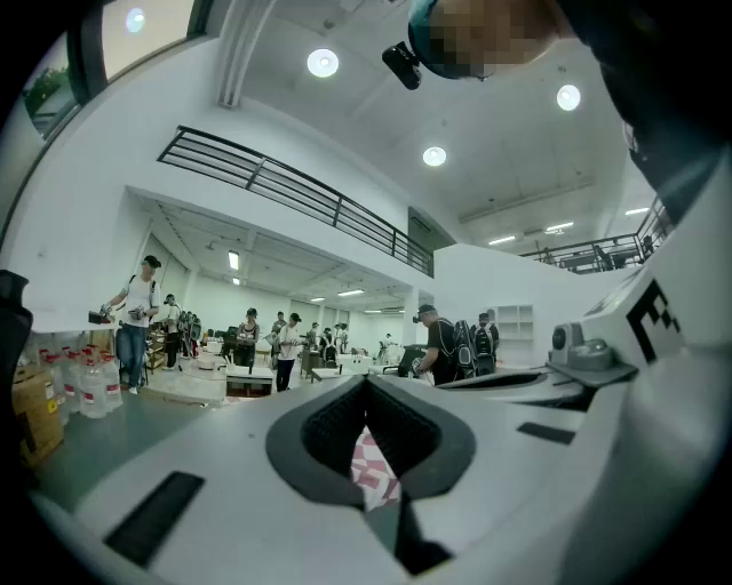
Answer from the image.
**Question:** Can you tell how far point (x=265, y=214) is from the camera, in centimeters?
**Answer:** 206.3 cm

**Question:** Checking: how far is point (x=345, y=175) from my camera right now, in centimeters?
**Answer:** 330.4 cm

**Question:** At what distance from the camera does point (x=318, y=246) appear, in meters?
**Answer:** 2.549 m

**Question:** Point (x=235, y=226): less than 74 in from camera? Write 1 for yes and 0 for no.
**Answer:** 0

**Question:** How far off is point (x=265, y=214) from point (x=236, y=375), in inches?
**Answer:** 83.4 in

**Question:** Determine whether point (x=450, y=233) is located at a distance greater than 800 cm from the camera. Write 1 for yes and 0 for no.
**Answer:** 0

